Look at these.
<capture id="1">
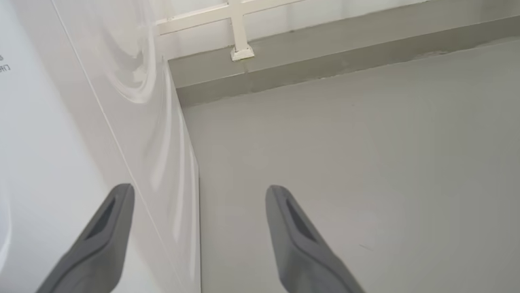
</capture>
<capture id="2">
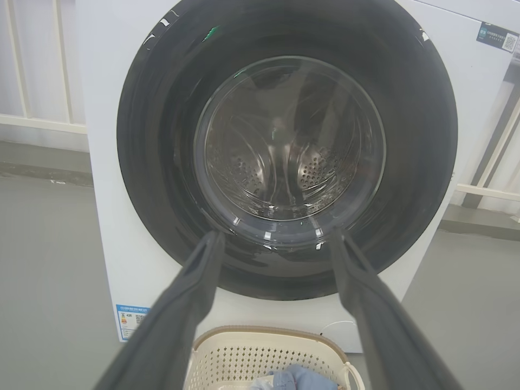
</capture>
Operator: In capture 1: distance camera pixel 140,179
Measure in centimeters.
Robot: 31.8 centimeters
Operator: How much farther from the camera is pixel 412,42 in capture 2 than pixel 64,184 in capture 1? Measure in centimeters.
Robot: 8.4 centimeters
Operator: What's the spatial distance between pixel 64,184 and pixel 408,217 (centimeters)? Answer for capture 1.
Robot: 58.4 centimeters
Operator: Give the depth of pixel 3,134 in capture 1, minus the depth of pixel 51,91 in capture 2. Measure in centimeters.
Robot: -106.7 centimeters
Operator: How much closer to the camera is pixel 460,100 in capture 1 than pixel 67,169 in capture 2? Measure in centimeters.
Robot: 37.0 centimeters
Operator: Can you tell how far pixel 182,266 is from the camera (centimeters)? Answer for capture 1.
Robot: 42.5 centimeters
